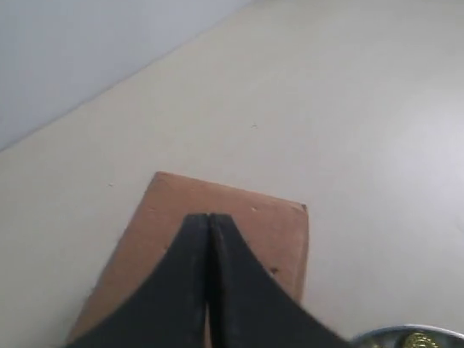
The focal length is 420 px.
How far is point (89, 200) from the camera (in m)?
0.50
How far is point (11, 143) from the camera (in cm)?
56.8
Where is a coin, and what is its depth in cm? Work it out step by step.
Position in the image: (419, 344)
Endpoints: (403, 344), (437, 344)
Size in pixels = 437 - 403 = 34 px
Real size ~ 2.6 cm
Depth = focal length * real size / size in pixels = 420 * 2.6 / 34 = 32.1 cm
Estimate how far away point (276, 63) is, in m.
0.68
